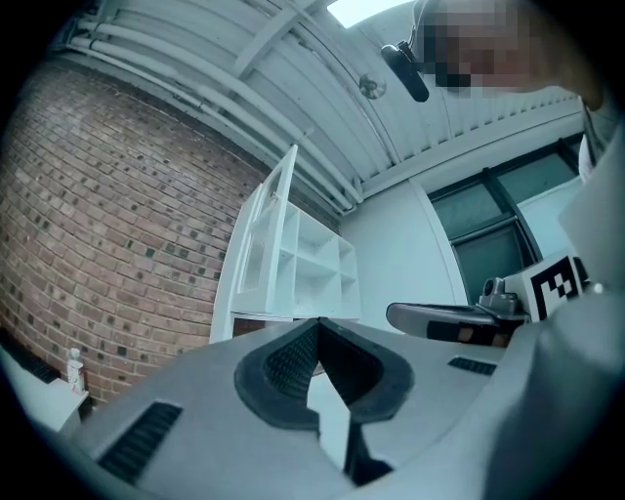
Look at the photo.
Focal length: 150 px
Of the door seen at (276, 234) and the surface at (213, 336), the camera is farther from the surface at (213, 336).
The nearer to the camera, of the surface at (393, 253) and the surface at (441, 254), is the surface at (441, 254).
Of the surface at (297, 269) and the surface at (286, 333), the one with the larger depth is the surface at (297, 269).
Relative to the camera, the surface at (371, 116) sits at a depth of 108.2 centimetres.
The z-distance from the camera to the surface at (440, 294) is 94.8 centimetres.
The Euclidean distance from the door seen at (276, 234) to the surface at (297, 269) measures 64.1 centimetres.
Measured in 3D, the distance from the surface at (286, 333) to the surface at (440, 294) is 138.9 centimetres.
